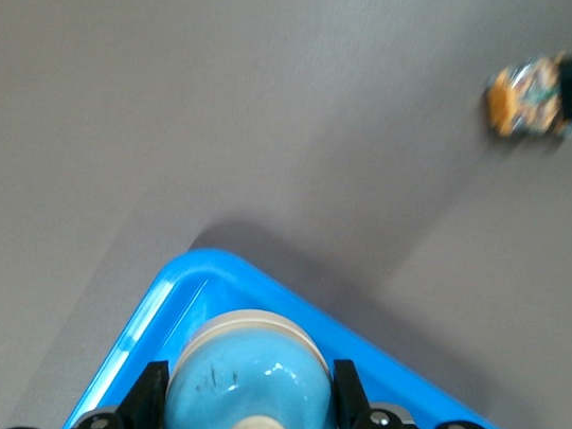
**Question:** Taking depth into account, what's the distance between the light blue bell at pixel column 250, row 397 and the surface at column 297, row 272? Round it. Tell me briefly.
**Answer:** Estimated: 0.14 metres.

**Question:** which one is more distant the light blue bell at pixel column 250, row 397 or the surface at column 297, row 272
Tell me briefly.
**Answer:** the surface at column 297, row 272

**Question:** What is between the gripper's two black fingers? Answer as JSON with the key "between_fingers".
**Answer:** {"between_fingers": "light blue rounded object with a cream rim"}

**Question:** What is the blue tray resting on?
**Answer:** a plain grey surface

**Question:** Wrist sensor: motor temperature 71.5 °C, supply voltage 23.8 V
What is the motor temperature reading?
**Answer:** The motor temperature is 71.5 °C.

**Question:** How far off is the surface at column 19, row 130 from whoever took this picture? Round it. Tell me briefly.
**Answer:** About 0.26 metres from the camera.

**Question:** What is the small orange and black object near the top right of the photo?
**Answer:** It looks like a small item in shiny, clear wrapping, but its exact contents aren't clear.

